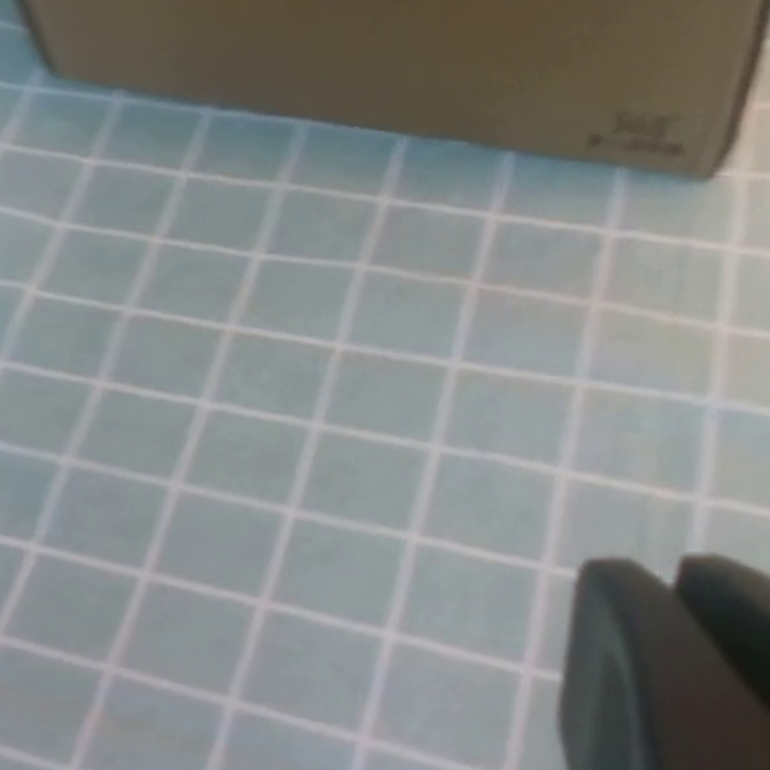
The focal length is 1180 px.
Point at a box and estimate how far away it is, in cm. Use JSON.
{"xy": [379, 24], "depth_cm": 49.3}
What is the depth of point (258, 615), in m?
0.443
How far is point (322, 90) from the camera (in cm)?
54.2
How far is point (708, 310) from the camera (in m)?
0.476
